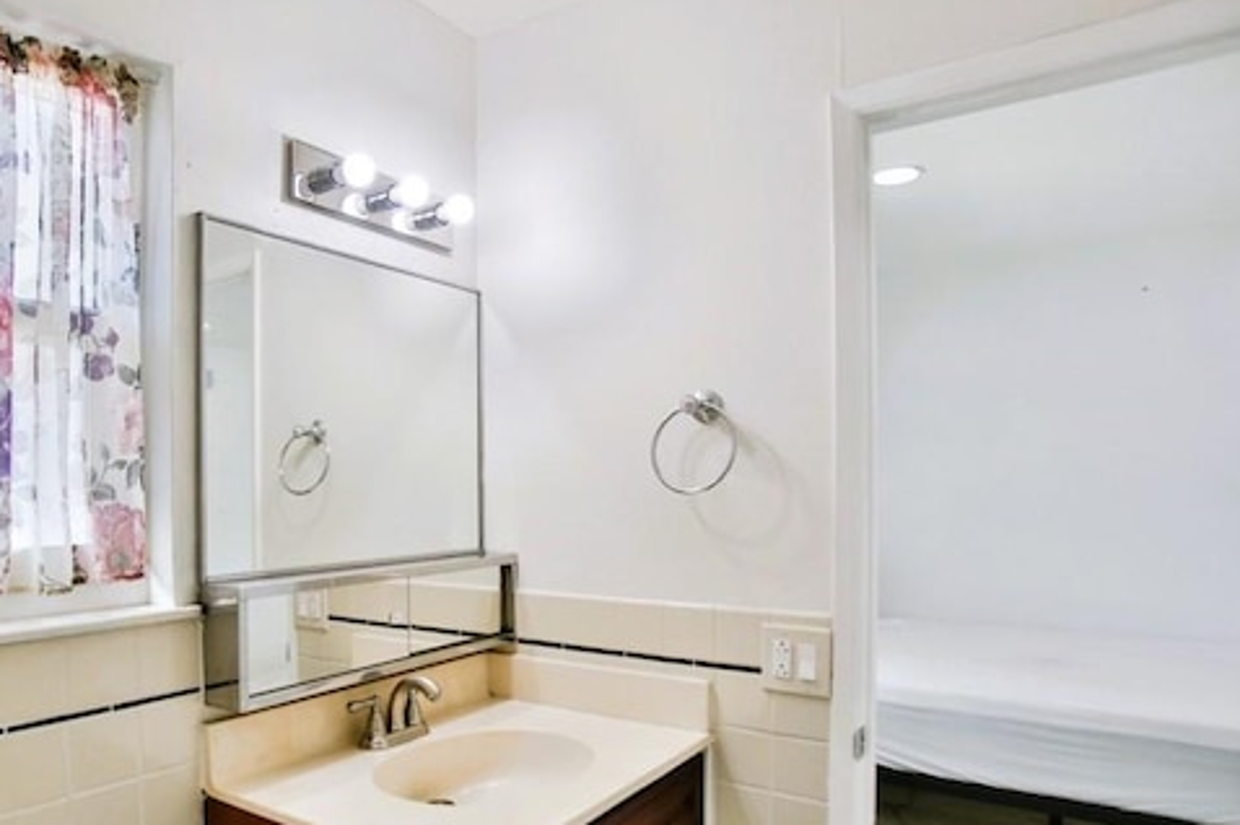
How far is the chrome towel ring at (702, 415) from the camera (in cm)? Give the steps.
Endpoints: (696, 392), (696, 496)
True span ≈ 22.5 cm
Apparent span = 496 − 392 = 104 px
Focal length ≈ 830 px
Depth = focal length × true span ÷ apparent span = 830 × 22.5 ÷ 104 = 179.6 cm
